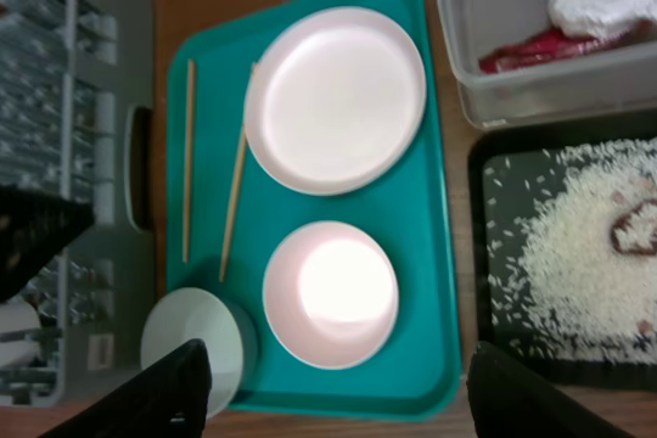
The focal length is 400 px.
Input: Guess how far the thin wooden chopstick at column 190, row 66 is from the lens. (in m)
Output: 0.471 m
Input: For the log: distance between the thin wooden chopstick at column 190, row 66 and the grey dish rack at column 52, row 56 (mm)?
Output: 148 mm
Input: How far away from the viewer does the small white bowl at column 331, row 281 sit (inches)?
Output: 14.3 in
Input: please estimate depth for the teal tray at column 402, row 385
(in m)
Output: 0.342 m
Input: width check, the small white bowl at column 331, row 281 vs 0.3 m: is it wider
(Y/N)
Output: N
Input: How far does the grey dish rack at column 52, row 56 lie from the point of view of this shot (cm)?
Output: 44.2 cm
